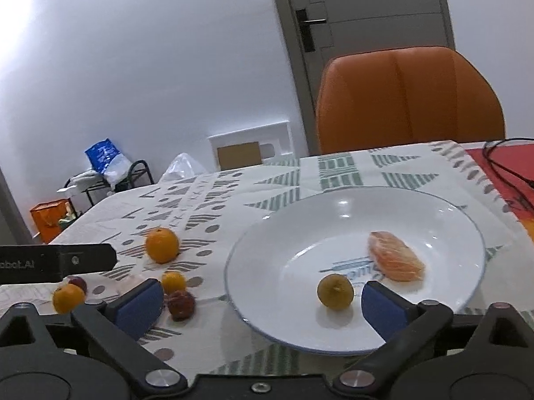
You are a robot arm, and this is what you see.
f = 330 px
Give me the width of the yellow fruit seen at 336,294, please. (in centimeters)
2.5 cm

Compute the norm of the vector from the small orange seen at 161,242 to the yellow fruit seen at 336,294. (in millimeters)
212 mm

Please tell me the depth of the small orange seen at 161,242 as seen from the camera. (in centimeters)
35.9 cm

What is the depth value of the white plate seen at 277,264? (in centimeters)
29.6 cm

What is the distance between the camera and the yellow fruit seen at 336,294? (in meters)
0.230 m

